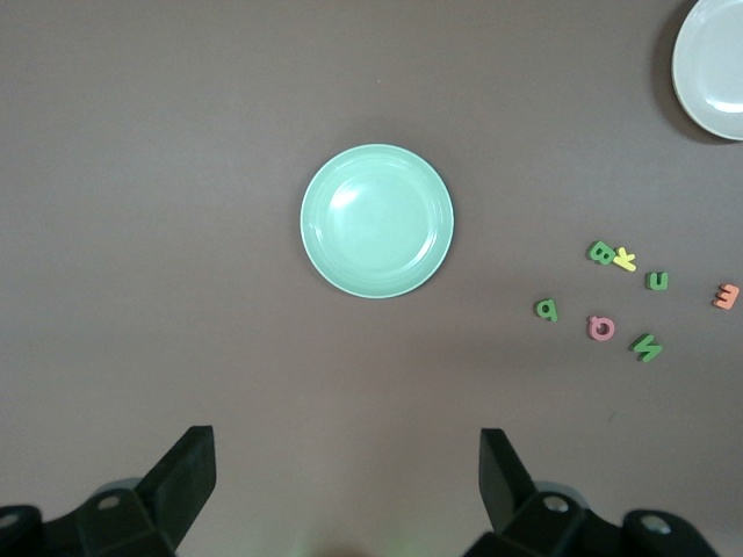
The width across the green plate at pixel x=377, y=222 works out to 20.1cm.
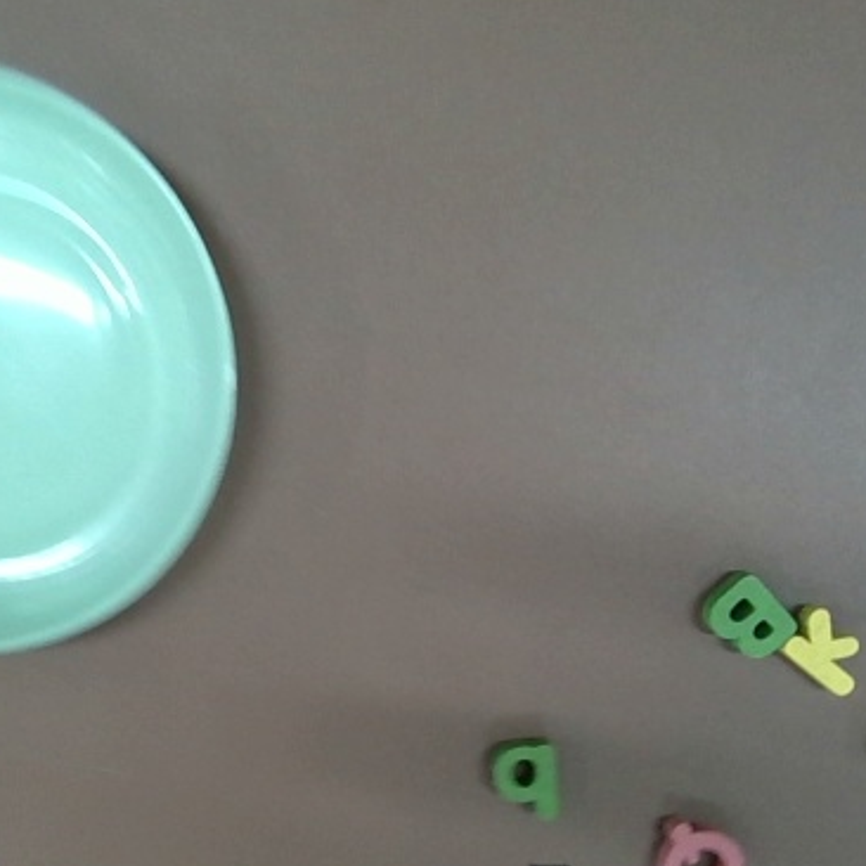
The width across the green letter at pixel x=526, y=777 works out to 2.8cm.
